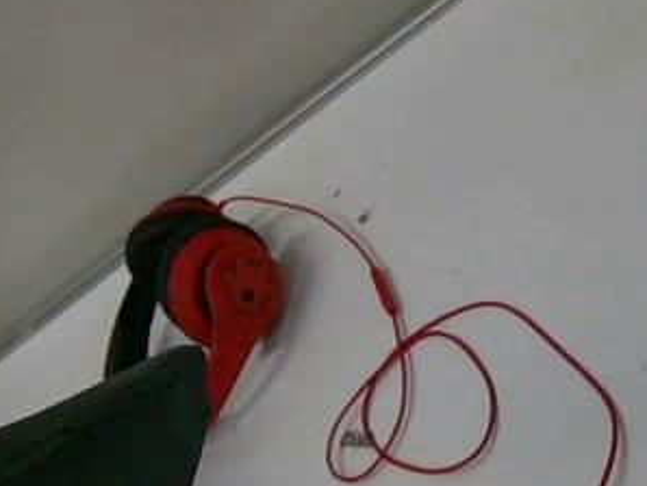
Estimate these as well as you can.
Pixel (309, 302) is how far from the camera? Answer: approx. 62.2 centimeters
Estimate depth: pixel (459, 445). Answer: approx. 46.6 centimeters
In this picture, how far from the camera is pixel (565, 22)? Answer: approx. 55.2 centimeters
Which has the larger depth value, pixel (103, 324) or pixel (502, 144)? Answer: pixel (103, 324)
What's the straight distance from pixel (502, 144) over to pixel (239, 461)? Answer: approx. 28.1 centimeters
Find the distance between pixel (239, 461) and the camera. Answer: approx. 60.4 centimeters
